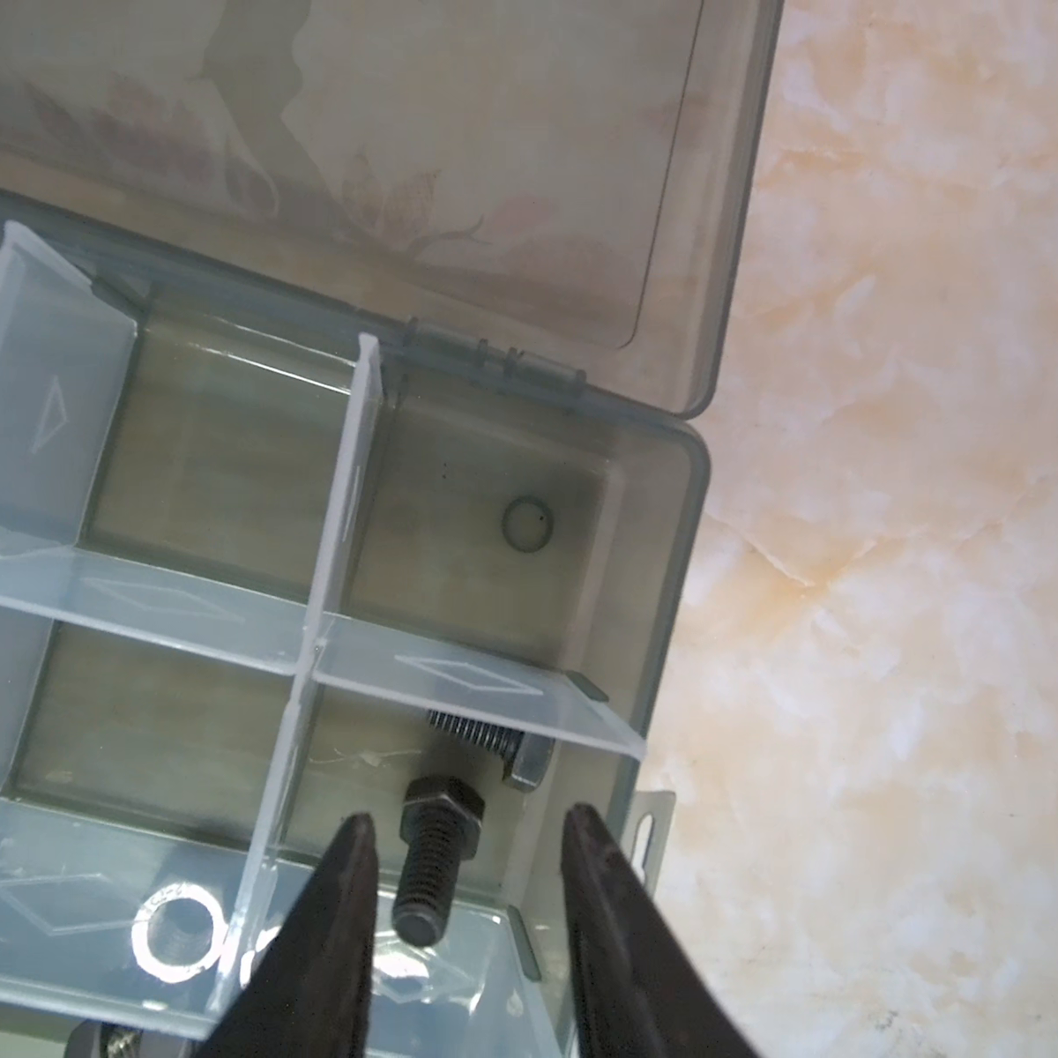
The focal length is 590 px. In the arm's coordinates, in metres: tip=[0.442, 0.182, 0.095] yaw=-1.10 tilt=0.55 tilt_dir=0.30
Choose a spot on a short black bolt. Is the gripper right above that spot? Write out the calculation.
Short black bolt: at (442, 802)
Where the gripper would land: (451, 731)
Offset right in the image ≈ -0.002 m
Offset up in the image ≈ -0.018 m
Image right, in the arm's axes = (cos(yaw), sin(yaw)) = (cos(-1.10), sin(-1.10)) = (0.454, -0.891)
Image up, in the arm's axes = (-sin(yaw), cos(yaw)) = (0.891, 0.454)
Move = offset right × image right + offset up × image up = -0.002 × (0.454, -0.891) + (-0.018) × (0.891, 0.454) = (-0.017, -0.006) m
Target = tip + move = (0.442, 0.182) + (-0.017, -0.006) = (0.425, 0.176) m
Length of the move = √((-0.017)² + (-0.006)²) = 0.018 m
Lined up (within 0.02 m)? 0.018 < 0.02, so yes
